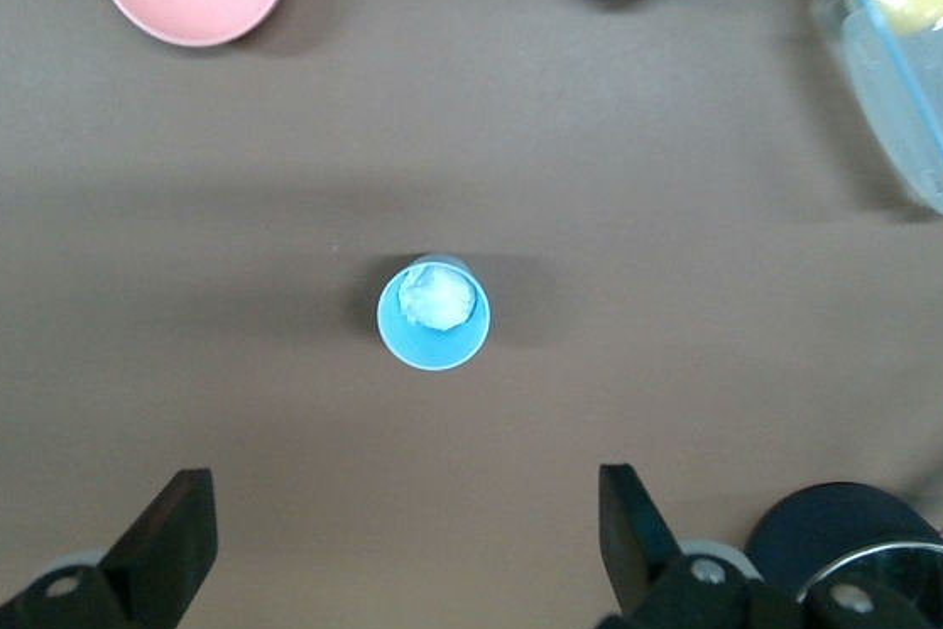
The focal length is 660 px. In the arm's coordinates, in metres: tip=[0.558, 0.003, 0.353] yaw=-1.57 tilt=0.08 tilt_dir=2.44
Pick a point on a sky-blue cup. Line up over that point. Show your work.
Sky-blue cup: at (431, 350)
Where the gripper would land: (456, 232)
Gap right in the picture ≈ -0.019 m
Gap up in the picture ≈ -0.086 m
Picture right, in the arm's axes = (cos(yaw), sin(yaw)) = (cos(-1.57), sin(-1.57)) = (0.001, -1.000)
Picture up, in the arm's axes = (-sin(yaw), cos(yaw)) = (1.000, 0.001)
Move = gap right * picture right + gap up * picture up = -0.019 * (0.001, -1.000) + (-0.086) * (1.000, 0.001) = (-0.086, 0.019) m
New position = tip + move = (0.558, 0.003) + (-0.086, 0.019) = (0.472, 0.022) m
Length of the move = sqrt((-0.086)^2 + 0.019^2) = 0.088 m
Lined up before moving (within 0.02 m)? 0.088 >= 0.02, so no
